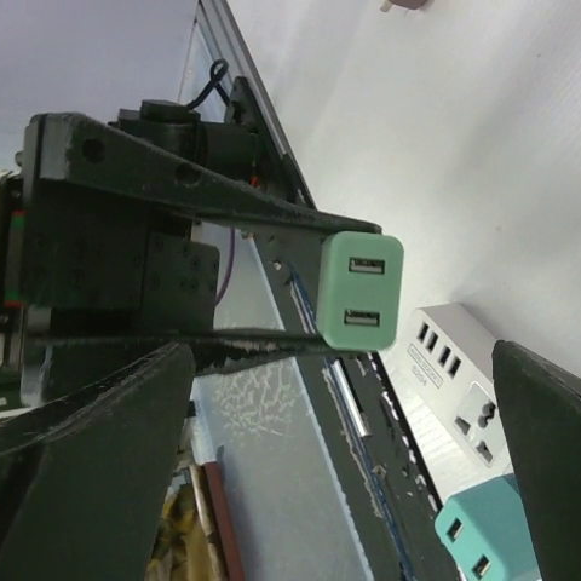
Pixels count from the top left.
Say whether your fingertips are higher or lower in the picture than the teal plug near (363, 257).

In the picture, the fingertips appear lower than the teal plug near (363, 257).

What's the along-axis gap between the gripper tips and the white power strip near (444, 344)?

8.3 centimetres from the fingertips.

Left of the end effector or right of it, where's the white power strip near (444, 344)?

Hmm, right.

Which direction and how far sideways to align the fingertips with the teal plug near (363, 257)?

Around 0.8 centimetres to the right.

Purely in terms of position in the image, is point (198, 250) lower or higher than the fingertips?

Point (198, 250) is higher in the image.

